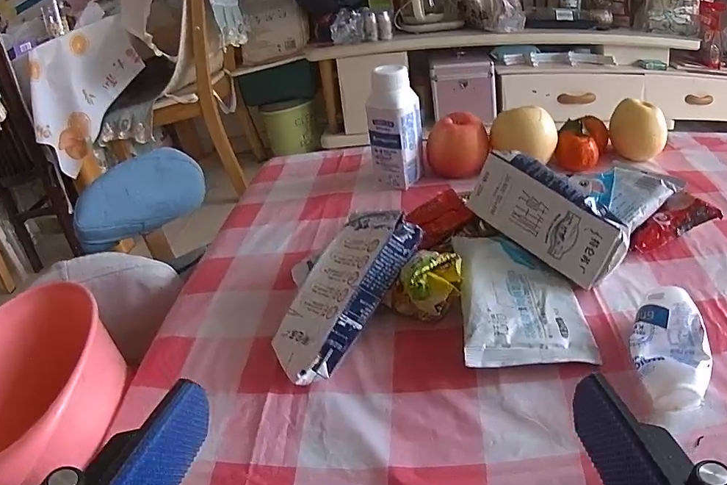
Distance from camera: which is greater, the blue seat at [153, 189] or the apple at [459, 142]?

The blue seat.

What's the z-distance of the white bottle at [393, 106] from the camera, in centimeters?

45.3 centimeters.

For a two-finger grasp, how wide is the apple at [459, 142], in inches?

2.8 inches.

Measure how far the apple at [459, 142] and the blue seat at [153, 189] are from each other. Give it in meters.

0.542 meters.

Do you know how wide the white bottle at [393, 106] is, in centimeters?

5.7 centimeters.

